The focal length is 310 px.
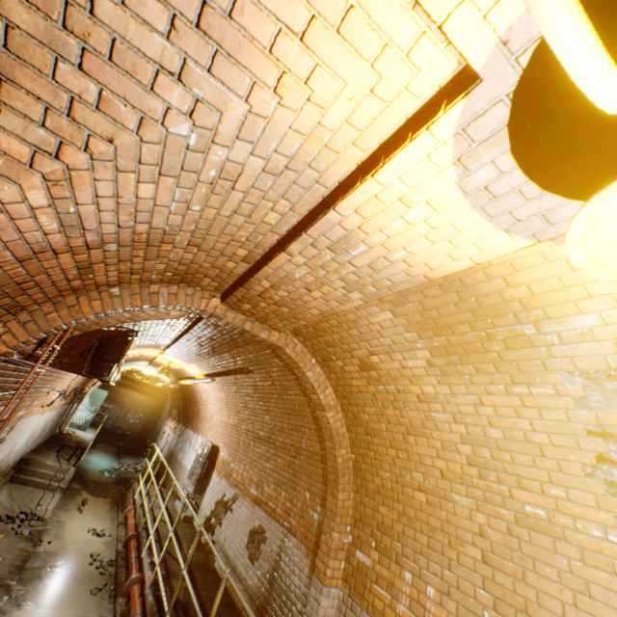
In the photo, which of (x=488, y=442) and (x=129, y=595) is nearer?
(x=488, y=442)

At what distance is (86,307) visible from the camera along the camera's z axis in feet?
9.78

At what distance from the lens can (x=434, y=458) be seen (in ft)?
9.85

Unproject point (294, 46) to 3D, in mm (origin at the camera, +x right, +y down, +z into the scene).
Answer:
(-49, -920, 1084)

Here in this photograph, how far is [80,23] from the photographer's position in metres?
1.08

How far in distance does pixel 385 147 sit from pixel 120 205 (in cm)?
146

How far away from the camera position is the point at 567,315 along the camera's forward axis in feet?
5.77

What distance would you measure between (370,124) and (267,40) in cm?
49

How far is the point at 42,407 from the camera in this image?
7609 mm

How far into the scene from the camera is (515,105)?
1.01 m

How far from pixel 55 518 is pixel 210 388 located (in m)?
4.99

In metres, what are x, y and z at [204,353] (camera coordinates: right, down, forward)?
(-2.28, 0.98, 6.78)

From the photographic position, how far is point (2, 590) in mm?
4980

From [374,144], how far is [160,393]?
17.2 meters

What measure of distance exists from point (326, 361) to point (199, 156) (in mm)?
2936

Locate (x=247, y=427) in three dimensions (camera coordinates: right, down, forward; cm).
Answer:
(-149, 290, 752)

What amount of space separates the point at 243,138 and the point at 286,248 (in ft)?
2.82

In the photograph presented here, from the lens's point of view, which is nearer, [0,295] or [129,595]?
[0,295]

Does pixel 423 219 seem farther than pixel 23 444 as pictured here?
No

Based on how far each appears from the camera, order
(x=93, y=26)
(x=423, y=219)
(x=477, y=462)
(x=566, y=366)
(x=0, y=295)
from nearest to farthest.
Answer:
(x=93, y=26)
(x=423, y=219)
(x=566, y=366)
(x=0, y=295)
(x=477, y=462)

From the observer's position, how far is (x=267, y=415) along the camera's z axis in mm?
6438

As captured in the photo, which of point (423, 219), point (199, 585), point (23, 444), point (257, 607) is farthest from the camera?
point (23, 444)

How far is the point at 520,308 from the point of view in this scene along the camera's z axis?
1906mm
